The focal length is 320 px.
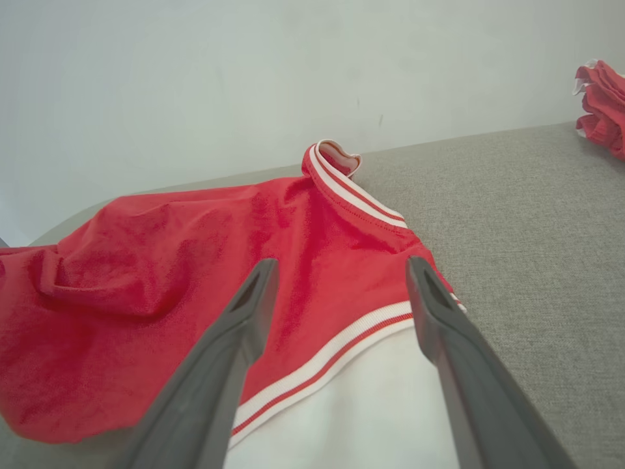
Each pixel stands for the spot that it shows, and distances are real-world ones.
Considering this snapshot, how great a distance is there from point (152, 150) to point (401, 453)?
759mm

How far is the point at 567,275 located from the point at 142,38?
0.724m

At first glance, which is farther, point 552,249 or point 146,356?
point 146,356

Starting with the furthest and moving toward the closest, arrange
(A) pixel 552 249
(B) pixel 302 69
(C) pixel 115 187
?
(C) pixel 115 187
(B) pixel 302 69
(A) pixel 552 249

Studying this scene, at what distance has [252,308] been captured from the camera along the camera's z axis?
8.8 cm

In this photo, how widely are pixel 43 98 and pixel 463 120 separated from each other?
2.827 ft

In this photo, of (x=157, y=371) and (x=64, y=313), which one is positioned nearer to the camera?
(x=157, y=371)

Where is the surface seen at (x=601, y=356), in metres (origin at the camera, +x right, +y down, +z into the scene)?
(0.133, 0.056, 0.122)

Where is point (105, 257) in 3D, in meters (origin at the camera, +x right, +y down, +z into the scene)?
(-0.149, 0.017, 0.243)

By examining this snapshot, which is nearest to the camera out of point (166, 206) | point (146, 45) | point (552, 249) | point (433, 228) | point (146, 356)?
point (552, 249)

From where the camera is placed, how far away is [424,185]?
0.923ft

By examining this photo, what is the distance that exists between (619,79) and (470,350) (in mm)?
337

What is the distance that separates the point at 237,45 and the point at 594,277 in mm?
596

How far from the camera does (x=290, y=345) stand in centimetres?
18.1

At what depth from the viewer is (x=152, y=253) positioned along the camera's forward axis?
24.1 centimetres

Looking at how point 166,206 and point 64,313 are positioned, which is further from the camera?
point 166,206

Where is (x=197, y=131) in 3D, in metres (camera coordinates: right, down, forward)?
(-0.224, -0.204, 0.667)

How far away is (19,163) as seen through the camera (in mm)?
869

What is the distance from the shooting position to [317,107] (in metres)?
0.570

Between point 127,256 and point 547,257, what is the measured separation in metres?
0.285

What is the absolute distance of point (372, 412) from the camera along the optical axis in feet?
0.460

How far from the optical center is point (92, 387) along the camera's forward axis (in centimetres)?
19.6

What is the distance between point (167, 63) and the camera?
0.611 meters
